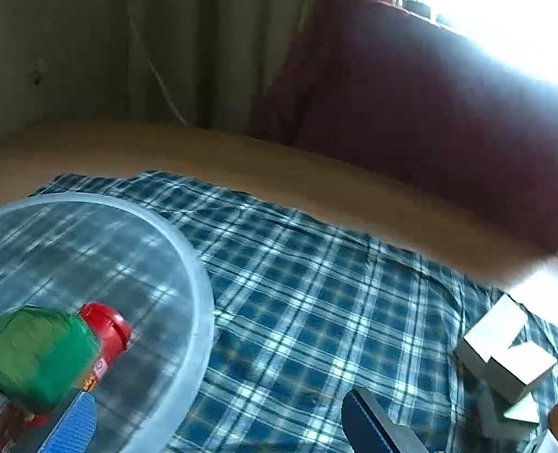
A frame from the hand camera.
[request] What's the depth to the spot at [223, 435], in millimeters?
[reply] roughly 129 mm
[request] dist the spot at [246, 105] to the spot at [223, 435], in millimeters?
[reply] roughly 553 mm
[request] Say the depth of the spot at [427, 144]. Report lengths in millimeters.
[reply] roughly 421 mm
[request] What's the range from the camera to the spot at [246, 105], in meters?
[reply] roughly 0.585 m
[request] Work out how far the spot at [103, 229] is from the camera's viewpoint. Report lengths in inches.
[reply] roughly 9.3 in
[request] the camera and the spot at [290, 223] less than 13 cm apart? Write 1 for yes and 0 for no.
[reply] 0
